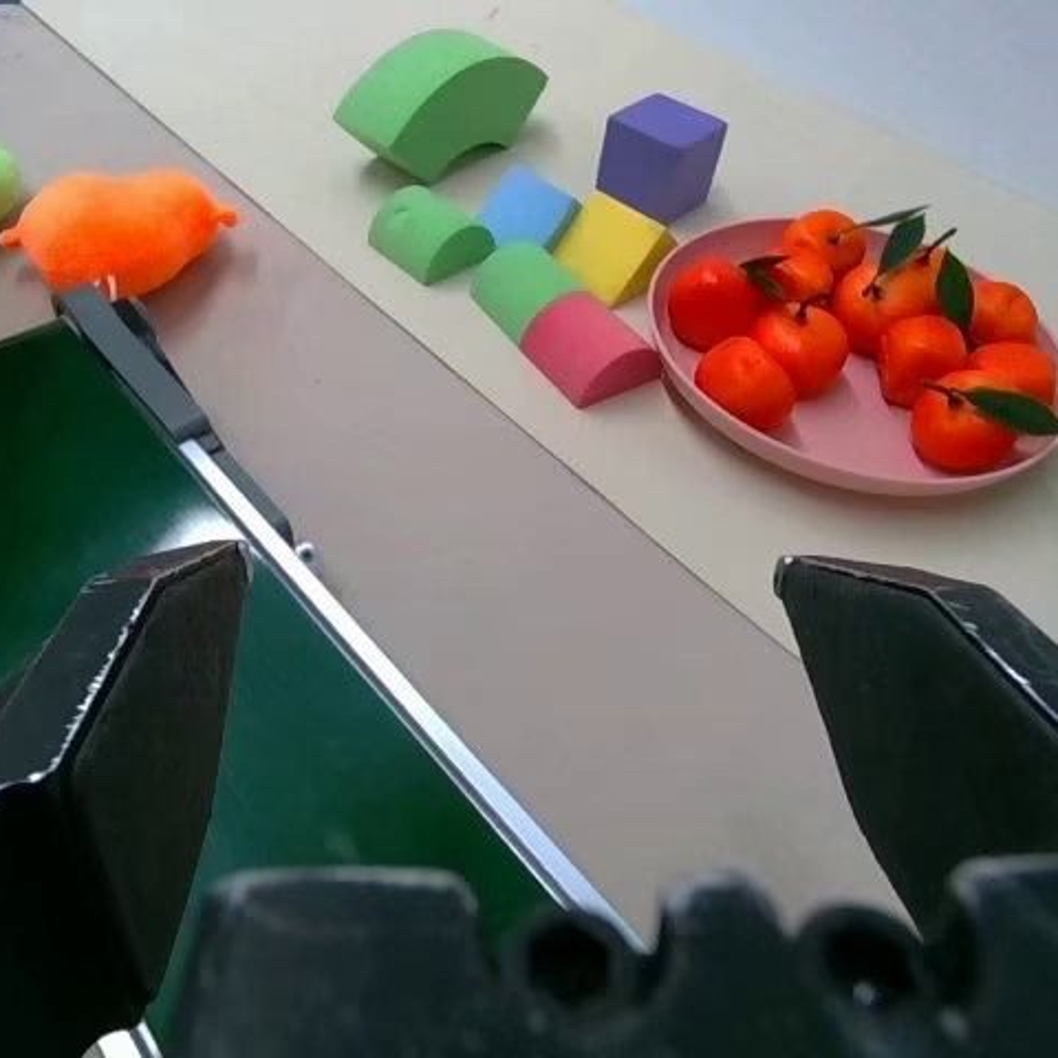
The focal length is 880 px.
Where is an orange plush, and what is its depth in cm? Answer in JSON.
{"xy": [122, 225], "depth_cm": 38.3}
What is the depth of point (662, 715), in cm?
28.7
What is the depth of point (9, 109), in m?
0.537
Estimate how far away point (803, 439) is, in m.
0.366
